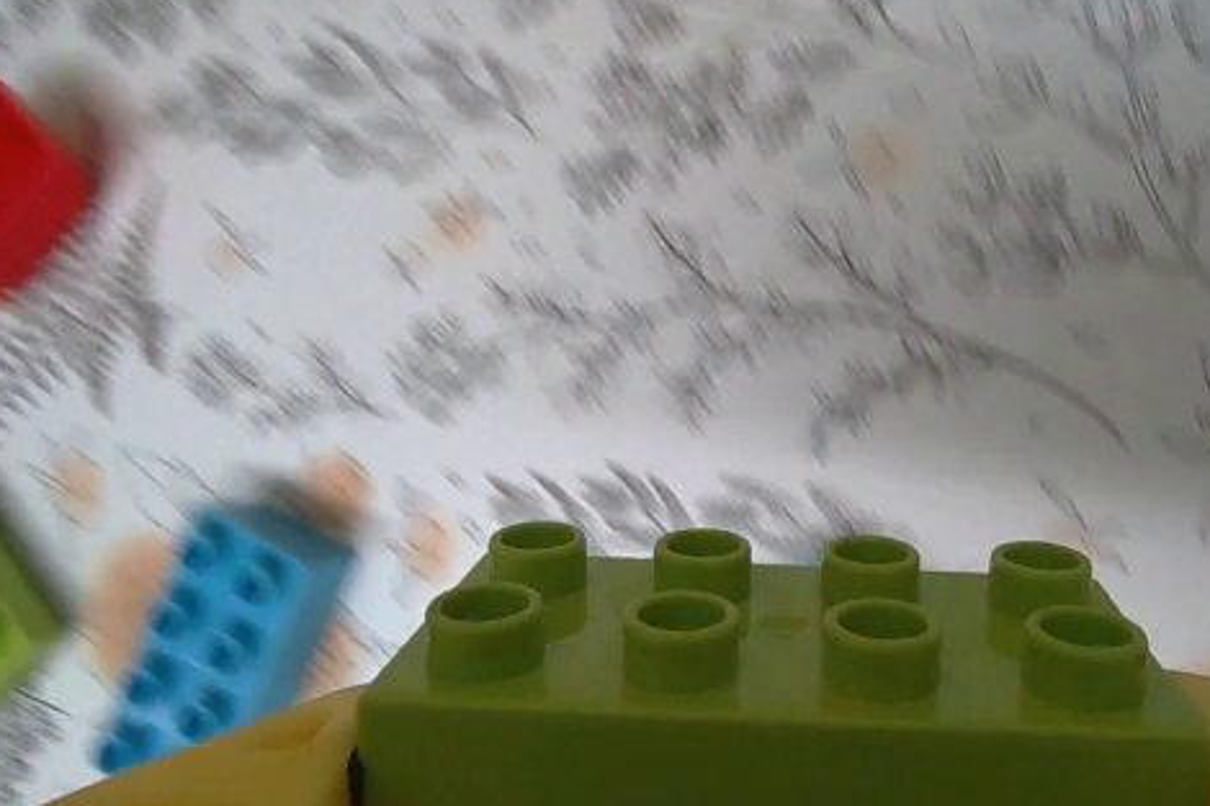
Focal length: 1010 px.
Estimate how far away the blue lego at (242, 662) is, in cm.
21.8
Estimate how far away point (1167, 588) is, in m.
0.19
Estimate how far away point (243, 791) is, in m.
0.07
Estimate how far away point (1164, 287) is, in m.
0.20
